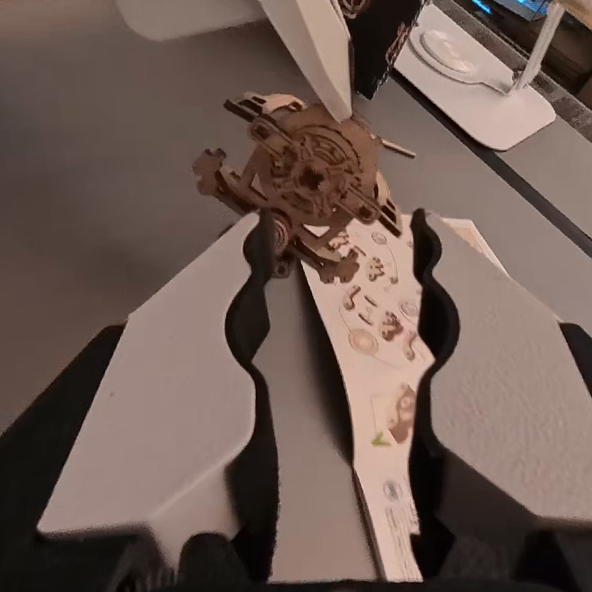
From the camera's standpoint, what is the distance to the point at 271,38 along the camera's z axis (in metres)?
0.403

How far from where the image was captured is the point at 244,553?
7.86 inches

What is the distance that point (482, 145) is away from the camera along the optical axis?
0.423 m

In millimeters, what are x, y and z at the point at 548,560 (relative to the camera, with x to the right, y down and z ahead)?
(30, 31, 62)

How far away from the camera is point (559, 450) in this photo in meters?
0.069

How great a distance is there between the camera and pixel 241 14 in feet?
0.501

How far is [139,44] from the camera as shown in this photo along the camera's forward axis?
0.343 metres

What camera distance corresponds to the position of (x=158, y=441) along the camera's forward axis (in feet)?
0.251

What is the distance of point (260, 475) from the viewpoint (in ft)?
0.254

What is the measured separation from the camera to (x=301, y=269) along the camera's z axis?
28.3 cm
